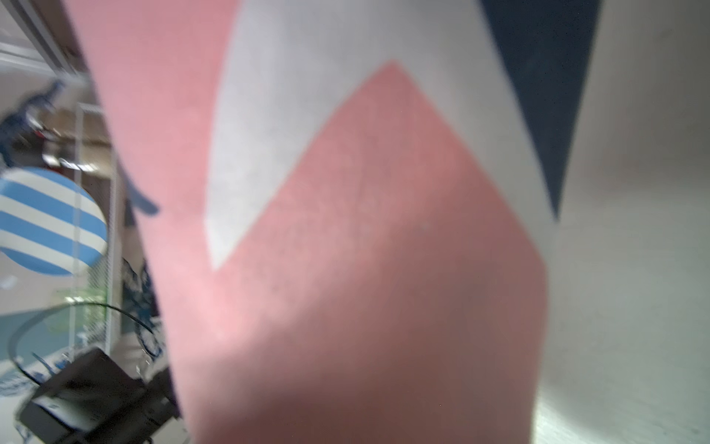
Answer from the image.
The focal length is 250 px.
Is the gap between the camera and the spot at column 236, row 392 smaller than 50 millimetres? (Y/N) N
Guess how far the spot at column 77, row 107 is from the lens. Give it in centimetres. That's 45.4 centimetres.
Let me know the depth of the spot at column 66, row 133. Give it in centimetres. That's 43.9 centimetres.
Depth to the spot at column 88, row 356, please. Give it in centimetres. Somewhere near 27.0 centimetres.
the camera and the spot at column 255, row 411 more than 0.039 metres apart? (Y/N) Y
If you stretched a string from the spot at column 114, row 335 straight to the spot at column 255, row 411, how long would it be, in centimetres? They're about 69.4 centimetres apart.
